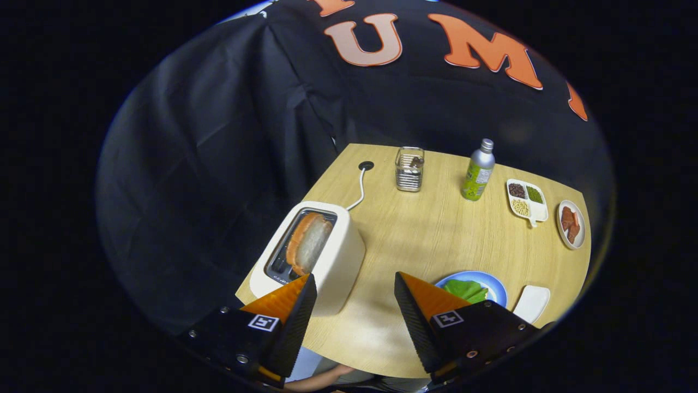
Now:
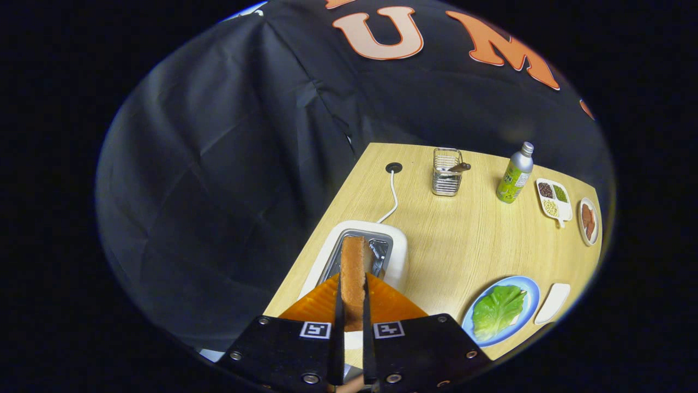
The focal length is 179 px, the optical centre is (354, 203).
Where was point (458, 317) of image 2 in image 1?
hidden
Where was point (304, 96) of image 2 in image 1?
[294, 98]
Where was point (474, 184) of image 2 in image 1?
[439, 181]
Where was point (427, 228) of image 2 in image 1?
[387, 220]
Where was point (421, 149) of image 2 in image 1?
[394, 150]
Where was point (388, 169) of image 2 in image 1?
[361, 167]
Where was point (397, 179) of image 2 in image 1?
[366, 175]
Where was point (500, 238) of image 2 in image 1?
[460, 233]
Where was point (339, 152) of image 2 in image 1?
[323, 151]
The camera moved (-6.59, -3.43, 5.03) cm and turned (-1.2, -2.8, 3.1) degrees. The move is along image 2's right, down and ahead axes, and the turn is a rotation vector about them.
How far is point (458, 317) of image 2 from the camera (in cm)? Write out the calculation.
Match in image 1: hidden, so can't triangulate
Estimated depth ≈ 23.4 cm
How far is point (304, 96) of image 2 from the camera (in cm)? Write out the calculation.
Match in image 1: (294, 98)
Lens distortion: too large to triangulate
Estimated depth ≈ 67.0 cm
